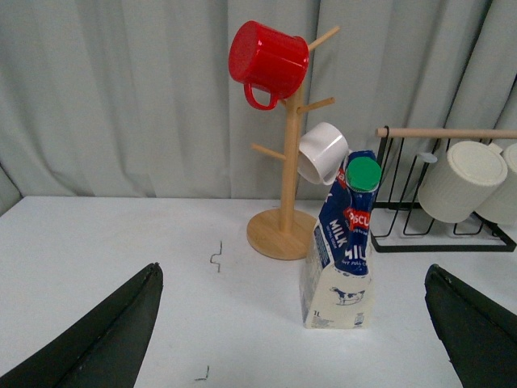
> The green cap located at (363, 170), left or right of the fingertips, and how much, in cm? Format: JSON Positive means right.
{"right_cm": 8.6}
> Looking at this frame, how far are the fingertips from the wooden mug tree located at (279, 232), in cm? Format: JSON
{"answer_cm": 41.8}
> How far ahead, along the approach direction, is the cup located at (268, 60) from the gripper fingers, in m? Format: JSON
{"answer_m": 0.294}
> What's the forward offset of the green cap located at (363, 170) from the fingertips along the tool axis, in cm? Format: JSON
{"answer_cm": 18.7}
